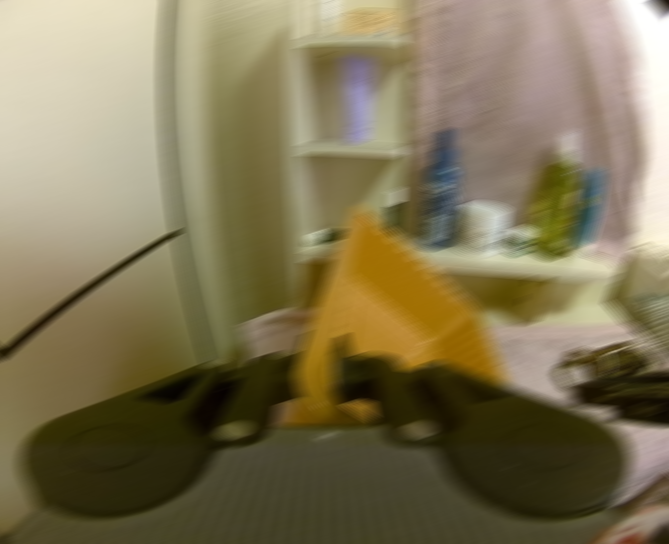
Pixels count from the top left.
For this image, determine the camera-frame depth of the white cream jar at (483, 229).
13.5 inches

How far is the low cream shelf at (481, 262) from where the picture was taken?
13.5 inches

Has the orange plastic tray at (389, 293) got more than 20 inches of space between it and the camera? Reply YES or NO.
NO

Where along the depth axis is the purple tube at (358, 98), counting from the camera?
12.4 inches

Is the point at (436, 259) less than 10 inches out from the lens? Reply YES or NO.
NO

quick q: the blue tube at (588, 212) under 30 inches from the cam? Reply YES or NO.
YES

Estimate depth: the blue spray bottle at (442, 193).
13.6 inches

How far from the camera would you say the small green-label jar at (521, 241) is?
13.9 inches

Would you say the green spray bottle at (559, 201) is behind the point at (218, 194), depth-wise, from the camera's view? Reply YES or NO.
NO

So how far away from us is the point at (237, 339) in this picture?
21.7 inches

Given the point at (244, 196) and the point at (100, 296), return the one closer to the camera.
the point at (100, 296)

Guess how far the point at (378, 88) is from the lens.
14.0 inches

